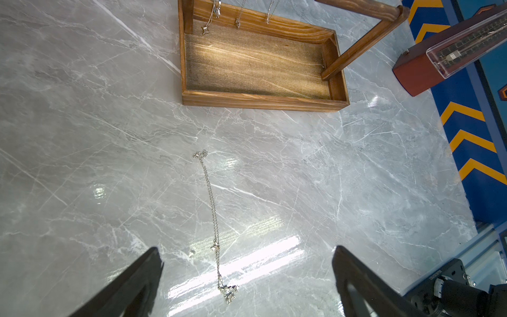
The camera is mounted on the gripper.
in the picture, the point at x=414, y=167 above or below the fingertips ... above
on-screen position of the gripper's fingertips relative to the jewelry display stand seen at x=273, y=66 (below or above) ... below
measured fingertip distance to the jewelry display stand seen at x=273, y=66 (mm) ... 322
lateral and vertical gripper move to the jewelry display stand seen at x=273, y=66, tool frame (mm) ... 49 right / 77 up
